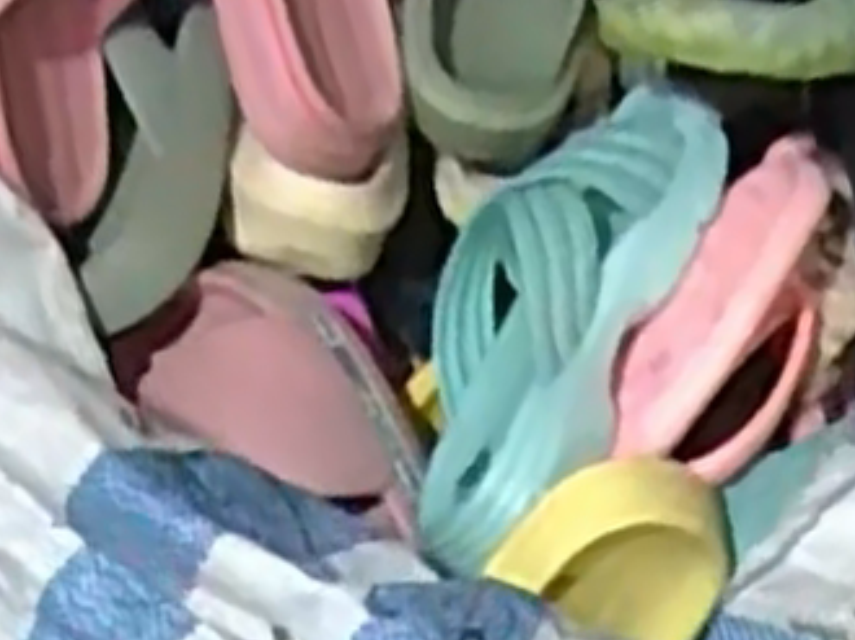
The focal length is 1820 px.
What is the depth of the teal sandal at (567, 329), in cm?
78.8
